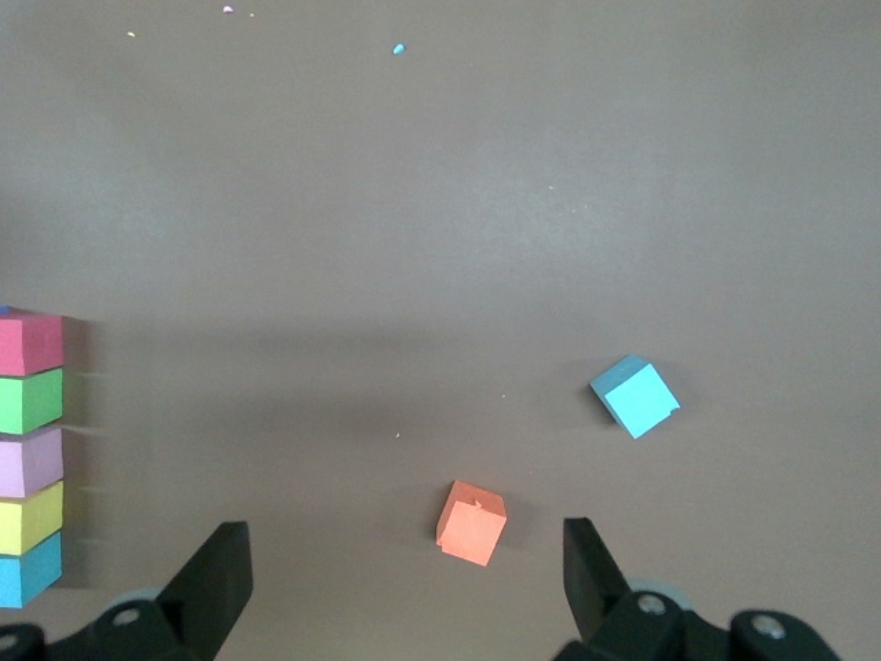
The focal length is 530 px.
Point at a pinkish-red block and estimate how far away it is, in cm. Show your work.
Pixel: (32, 347)
Opposite edges: (31, 313), (31, 373)
Apparent size = 373 - 313 = 60 px
True size ≈ 6.5 cm
Depth = focal length × true size / apparent size = 530 × 6.5 / 60 = 57.4 cm
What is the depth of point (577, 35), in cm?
56.3
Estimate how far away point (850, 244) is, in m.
0.587
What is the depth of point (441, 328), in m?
0.607
